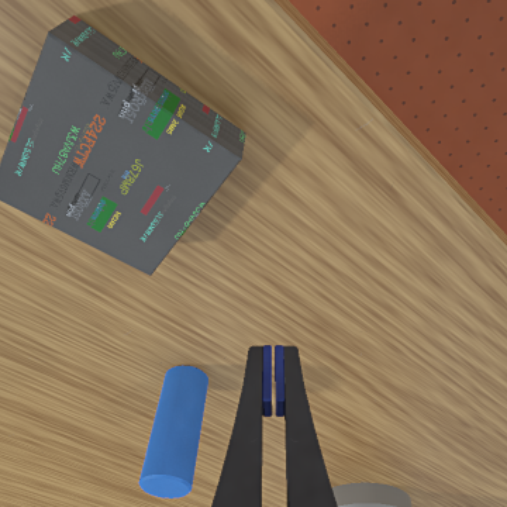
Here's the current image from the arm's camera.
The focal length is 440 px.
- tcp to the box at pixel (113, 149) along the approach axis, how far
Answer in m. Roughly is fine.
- 0.08 metres.
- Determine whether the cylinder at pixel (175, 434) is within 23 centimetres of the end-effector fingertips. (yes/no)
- Yes.
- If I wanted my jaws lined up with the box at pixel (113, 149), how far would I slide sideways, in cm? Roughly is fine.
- 6 centimetres left.
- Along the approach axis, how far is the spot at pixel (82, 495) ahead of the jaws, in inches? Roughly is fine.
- 4 inches.
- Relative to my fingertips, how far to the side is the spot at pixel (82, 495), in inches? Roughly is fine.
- 7 inches left.
